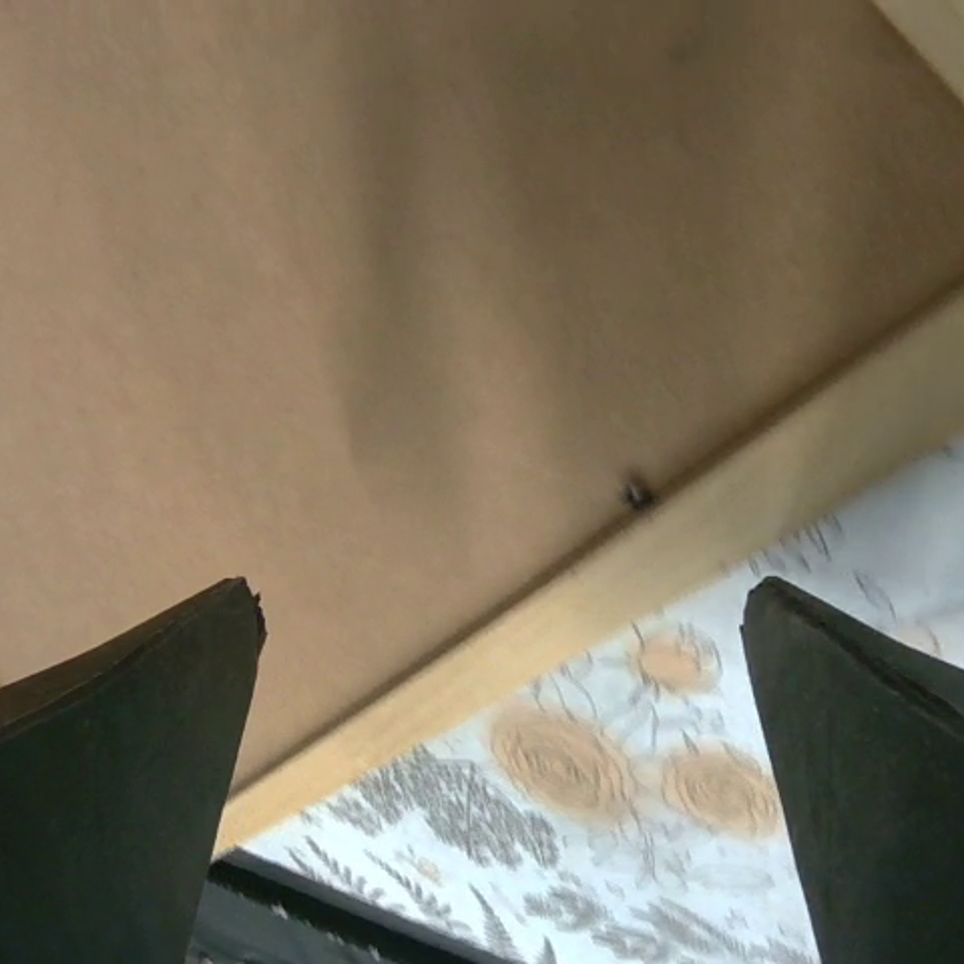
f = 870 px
Compute the distance between the fingertips and the point at 850,432. Tell me briefly. Estimated at 63 mm.
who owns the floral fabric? Can't tell from the photo.
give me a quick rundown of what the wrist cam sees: A flat brown panel with light wooden strips along its edges fills most of the view, with soft shadows across it and a small dark spot near the lower strip. Below it is a white surface printed with peach flowers and grey leaves. Two dark gripper fingers come in from the lower left and right.
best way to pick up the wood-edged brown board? Grip it by the wooden edge strip.
